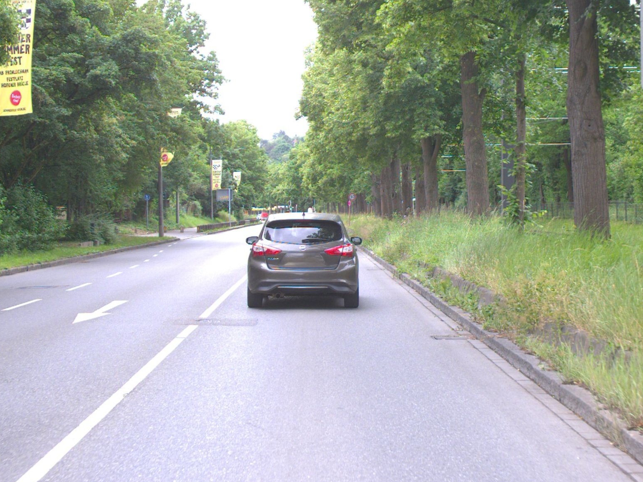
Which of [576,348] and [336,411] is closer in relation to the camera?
[336,411]

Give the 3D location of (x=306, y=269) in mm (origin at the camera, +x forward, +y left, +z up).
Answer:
(21255, 222, -424)

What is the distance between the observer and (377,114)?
54.5 m

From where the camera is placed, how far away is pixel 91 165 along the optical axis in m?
69.0

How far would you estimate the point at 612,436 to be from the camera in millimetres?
9556

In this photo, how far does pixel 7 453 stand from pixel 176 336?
821 centimetres

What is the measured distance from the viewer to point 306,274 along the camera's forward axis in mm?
21341

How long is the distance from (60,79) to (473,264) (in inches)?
951

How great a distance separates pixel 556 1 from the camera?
25087 mm

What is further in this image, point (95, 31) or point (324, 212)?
point (95, 31)

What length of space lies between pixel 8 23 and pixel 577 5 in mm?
14015

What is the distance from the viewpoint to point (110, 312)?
69.4ft

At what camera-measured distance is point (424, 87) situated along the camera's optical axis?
5215 cm

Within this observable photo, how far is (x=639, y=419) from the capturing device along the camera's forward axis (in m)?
9.13

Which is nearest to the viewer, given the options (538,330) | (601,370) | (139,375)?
(601,370)

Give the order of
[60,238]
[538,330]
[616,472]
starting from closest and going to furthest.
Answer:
[616,472]
[538,330]
[60,238]

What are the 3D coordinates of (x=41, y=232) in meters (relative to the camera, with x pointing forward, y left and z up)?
(45.09, 8.86, 0.26)

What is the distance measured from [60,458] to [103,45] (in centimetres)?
3906

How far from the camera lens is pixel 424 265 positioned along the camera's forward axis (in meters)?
32.5

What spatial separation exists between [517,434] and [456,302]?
1228 cm

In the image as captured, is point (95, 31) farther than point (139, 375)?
Yes

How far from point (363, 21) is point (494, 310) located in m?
23.9

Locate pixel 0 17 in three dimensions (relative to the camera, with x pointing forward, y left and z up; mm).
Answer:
(31270, 7031, 4866)
